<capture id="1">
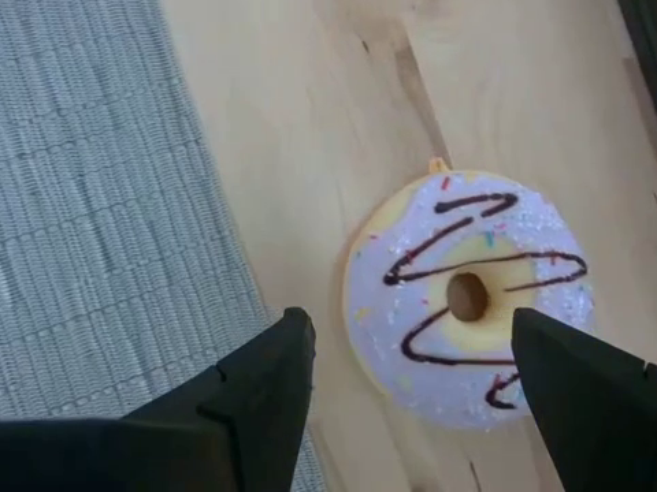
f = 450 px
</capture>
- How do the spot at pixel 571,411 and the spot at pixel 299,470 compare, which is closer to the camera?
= spot at pixel 571,411
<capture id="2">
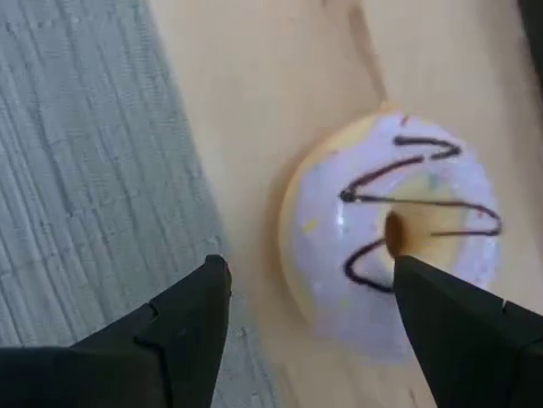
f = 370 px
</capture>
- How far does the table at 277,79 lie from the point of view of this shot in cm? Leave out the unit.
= 13.3
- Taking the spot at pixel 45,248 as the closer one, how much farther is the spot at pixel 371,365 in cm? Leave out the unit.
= 3.4
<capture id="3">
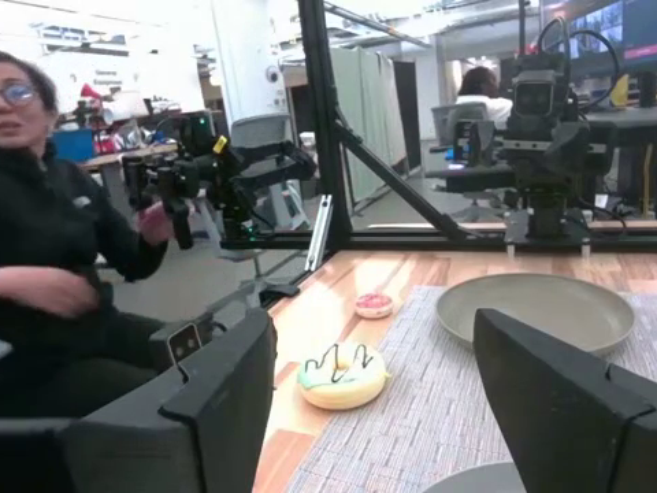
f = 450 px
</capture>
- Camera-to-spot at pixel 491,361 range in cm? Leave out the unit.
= 9.5
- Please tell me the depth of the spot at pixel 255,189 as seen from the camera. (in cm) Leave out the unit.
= 94.2
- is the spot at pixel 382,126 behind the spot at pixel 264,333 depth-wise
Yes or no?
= yes
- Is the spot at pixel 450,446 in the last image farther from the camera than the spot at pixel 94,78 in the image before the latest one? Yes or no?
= yes
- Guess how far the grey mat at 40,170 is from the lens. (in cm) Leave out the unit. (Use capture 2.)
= 10.5
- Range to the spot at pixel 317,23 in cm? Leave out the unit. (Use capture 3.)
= 73.5
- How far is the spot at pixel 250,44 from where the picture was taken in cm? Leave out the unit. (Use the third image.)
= 330.2
